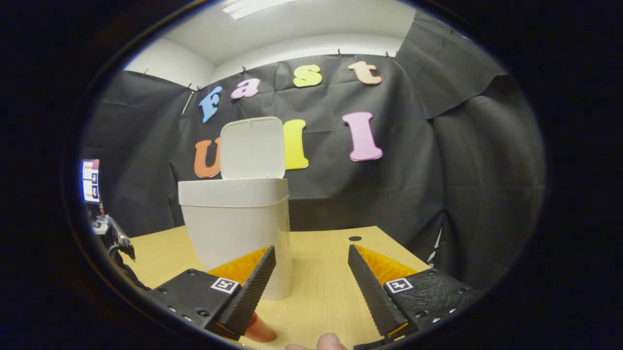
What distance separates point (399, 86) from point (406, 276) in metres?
1.04

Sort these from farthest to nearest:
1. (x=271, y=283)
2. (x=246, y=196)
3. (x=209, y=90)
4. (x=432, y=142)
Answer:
1. (x=209, y=90)
2. (x=432, y=142)
3. (x=271, y=283)
4. (x=246, y=196)

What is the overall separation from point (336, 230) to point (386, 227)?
263mm

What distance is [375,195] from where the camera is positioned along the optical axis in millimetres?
714

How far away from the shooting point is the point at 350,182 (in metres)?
0.73

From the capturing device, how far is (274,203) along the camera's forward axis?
229 mm

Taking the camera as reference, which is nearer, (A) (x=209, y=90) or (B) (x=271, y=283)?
(B) (x=271, y=283)

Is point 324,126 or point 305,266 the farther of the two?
point 324,126

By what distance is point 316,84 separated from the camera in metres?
0.81

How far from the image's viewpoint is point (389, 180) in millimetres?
700

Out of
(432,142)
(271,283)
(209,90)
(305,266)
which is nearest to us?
(271,283)

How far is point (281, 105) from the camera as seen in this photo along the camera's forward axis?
32.79 inches

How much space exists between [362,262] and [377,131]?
75.7cm

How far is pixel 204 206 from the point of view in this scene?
0.632ft

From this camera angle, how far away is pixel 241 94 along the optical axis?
885 mm

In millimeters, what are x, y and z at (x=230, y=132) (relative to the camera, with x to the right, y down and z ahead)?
(-238, -155, 381)

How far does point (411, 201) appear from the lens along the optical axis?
0.68 m

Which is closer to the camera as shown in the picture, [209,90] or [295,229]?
[295,229]

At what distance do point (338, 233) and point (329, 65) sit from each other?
1.21 metres

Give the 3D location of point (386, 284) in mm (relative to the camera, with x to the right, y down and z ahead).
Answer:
(42, 69, 63)

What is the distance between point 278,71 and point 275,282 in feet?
4.30

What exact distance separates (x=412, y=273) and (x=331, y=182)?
2.235ft

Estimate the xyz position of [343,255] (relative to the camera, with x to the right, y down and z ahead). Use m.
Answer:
(0.098, 0.283, 0.449)
